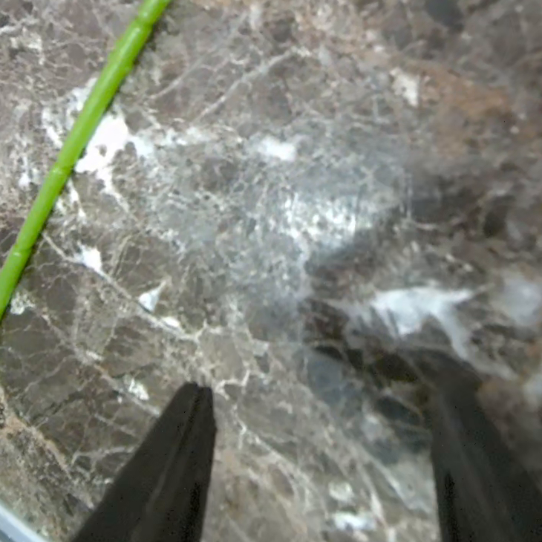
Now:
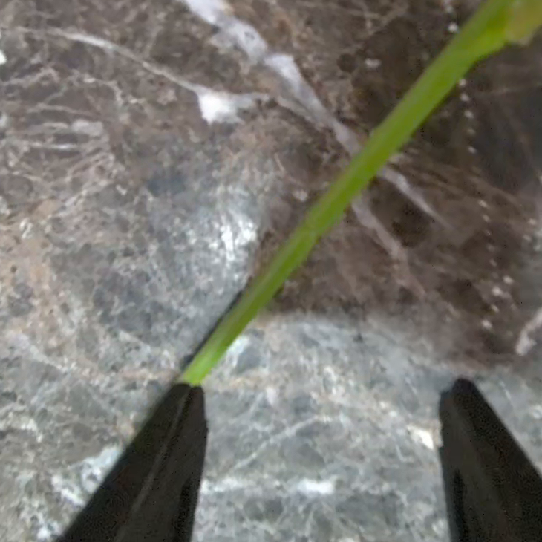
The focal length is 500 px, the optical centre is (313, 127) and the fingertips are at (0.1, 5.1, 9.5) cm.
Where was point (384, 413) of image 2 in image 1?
[369, 47]
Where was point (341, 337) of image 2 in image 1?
out of view
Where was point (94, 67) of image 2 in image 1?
out of view
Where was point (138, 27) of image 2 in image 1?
out of view
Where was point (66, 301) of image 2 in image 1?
out of view
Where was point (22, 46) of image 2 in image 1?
out of view
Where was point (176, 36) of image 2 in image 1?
out of view
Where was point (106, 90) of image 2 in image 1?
out of view
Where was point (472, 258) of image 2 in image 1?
out of view
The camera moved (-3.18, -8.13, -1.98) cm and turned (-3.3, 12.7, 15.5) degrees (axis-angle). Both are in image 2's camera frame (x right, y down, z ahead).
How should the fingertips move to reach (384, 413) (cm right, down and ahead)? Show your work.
Match in image 1: (369, 47)
Lens distortion: small
Corrected for the turn = (369, 47) rotated by (3.3, -12.7, -15.5) degrees = (231, 20)
Shift in y = 20 - 413 = -393 px
Pixels from centre = 20 - 127 = -107 px
Depth = (focal length * move down - pixels from centre * move ahead) / shift = (500 * (-8.13) - (-107) * (-1.98)) / (-393) = (-4065 - 211.86) / (-393) = -4276.86 / (-393) = 10.9 cm
Right of the camera ≈ 1.5 cm
Down from the camera ≈ 5.8 cm
Offset = (right, down, depth) - fingertips = (1.5, 5.8, 10.9) - (0.1, 5.1, 9.5) = (1.4, 0.7, 1.4) cm
Between the fingers? maybe
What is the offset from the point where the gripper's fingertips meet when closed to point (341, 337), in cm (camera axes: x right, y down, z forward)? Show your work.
Match in image 1: out of view, so can't triangulate
Estimated depth ≈ 11.2 cm
Right of the camera ≈ 0.6 cm
Down from the camera ≈ 4.4 cm
Offset = (right, down, depth) - fingertips = (0.6, 4.4, 11.2) - (0.1, 5.1, 9.5) = (0.5, -0.7, 1.7) cm
Between the fingers? no
